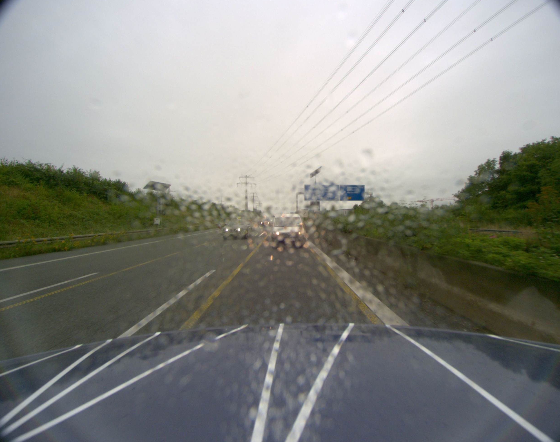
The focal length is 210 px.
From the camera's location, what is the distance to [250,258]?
877cm

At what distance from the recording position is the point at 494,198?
1166 inches

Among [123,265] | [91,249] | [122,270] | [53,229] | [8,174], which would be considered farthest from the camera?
[8,174]

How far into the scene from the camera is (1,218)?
1352cm

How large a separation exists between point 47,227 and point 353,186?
54550 mm

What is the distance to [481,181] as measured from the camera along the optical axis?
34.0m

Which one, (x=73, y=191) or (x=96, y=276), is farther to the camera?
(x=73, y=191)

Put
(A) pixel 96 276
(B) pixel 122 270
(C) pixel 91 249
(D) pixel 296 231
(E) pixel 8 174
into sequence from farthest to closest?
(E) pixel 8 174, (C) pixel 91 249, (D) pixel 296 231, (B) pixel 122 270, (A) pixel 96 276

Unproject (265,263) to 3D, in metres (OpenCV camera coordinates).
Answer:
(-0.53, 1.56, 7.56)

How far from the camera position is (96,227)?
18.8m

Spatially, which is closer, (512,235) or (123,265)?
(123,265)

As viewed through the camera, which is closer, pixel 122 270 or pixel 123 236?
pixel 122 270

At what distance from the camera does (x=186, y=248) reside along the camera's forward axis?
474 inches

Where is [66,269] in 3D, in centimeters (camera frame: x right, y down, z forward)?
(-773, 176, 756)

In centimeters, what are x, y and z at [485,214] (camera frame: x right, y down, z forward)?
(2525, -81, 2501)

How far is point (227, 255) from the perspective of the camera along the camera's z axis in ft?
31.4

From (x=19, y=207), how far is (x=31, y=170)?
284 inches

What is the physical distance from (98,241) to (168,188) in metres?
13.7

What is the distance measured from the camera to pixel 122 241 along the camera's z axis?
16054mm

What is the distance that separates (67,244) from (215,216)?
153 ft

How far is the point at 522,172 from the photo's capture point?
27.5m

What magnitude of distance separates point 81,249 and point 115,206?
41.7 feet

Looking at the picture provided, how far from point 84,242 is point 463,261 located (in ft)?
63.3
